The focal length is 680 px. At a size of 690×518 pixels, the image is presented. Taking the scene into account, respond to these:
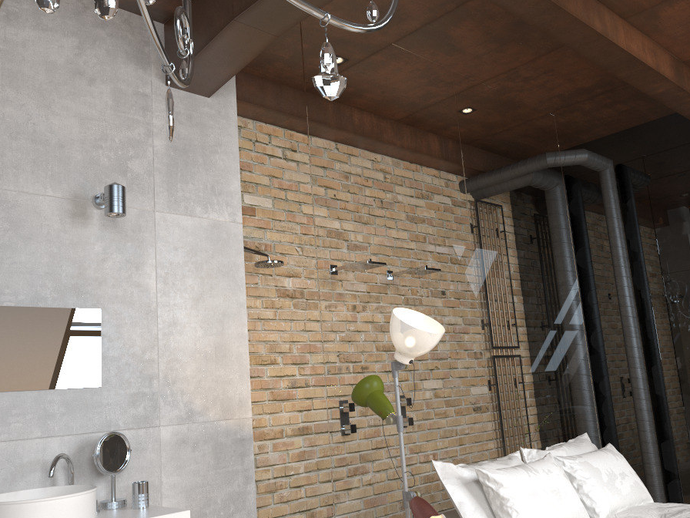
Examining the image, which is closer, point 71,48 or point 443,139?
point 71,48

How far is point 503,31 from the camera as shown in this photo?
4340mm

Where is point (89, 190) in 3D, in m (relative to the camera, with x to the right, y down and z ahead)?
(-1.28, -0.34, 3.42)

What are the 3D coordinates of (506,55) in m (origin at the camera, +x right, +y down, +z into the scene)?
(1.09, -1.38, 4.66)

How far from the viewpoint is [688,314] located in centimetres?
574

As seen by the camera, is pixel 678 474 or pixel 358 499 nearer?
pixel 358 499

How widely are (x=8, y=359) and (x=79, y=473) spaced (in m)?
0.62

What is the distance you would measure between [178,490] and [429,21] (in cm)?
302

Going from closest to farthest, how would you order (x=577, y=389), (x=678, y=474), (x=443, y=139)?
(x=443, y=139) < (x=577, y=389) < (x=678, y=474)

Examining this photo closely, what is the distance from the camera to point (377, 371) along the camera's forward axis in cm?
371

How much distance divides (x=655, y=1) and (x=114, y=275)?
11.5ft

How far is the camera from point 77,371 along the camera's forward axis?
3199mm

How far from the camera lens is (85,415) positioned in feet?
10.5

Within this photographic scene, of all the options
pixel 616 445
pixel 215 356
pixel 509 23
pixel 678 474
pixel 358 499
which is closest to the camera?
pixel 358 499

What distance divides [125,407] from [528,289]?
2.96 m

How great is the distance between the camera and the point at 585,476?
3.96 m

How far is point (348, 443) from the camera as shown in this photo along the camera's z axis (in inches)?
136

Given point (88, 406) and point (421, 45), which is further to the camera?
point (421, 45)

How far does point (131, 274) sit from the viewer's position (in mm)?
3493

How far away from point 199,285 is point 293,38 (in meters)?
1.64

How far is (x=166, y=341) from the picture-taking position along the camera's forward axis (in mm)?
3562

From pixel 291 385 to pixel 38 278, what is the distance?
6.43 feet

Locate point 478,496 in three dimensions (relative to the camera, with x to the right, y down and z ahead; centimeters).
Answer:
(68, 122, 350)
